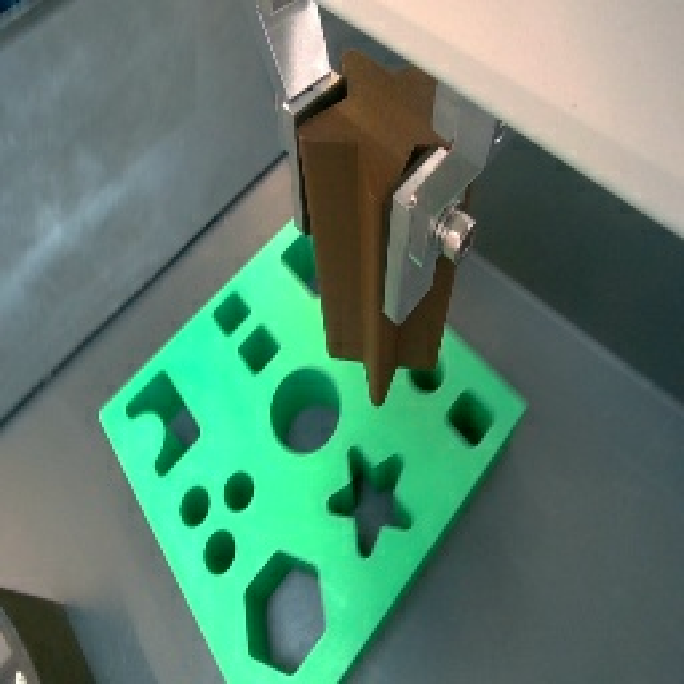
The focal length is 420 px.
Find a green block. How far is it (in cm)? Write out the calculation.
Pixel: (217, 452)
Endpoints: (146, 367), (420, 563)
Apparent span = √((420 − 146)² + (563 − 367)²) = 337 px
Actual span ≈ 23.6 cm
Depth = focal length × actual span / apparent span = 420 × 23.6 / 337 = 29.4 cm
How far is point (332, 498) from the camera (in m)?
0.281
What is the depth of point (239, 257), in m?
0.438
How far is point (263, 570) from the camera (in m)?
0.270
